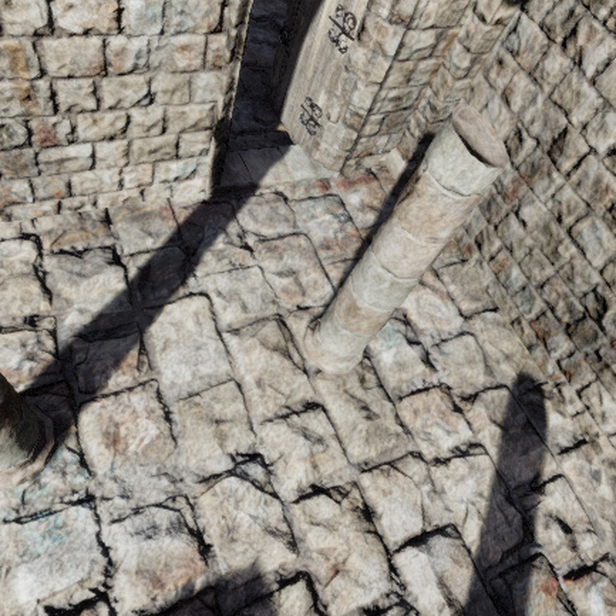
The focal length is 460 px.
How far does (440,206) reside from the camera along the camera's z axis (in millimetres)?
3153

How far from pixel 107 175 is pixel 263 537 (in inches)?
176

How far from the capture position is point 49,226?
5.61 m

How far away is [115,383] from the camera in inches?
192

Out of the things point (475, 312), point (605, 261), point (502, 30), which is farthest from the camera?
point (475, 312)

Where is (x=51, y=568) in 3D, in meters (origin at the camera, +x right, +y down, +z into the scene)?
(-2.18, 2.20, 3.99)

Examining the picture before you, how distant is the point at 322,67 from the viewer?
6136 millimetres

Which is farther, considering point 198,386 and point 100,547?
point 198,386

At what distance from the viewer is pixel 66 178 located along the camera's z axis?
529 centimetres

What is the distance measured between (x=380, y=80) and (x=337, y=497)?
5.01 metres

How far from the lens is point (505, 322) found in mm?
6594

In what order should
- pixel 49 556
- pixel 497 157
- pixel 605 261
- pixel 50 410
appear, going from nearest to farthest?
pixel 497 157
pixel 49 556
pixel 50 410
pixel 605 261

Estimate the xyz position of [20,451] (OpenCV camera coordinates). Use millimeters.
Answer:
(-2388, 1179, 3820)

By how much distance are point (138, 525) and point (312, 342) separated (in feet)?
8.33

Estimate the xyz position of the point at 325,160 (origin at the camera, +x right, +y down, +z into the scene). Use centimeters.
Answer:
(26, -233, 699)

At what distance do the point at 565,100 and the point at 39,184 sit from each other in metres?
6.13

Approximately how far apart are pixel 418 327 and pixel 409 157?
276cm

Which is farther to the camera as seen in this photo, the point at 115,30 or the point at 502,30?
the point at 502,30

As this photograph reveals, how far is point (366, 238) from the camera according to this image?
265 inches

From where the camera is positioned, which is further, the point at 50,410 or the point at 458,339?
the point at 458,339

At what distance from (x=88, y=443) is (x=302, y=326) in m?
2.63

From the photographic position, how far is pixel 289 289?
5.95 meters

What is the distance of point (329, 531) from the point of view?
15.4ft
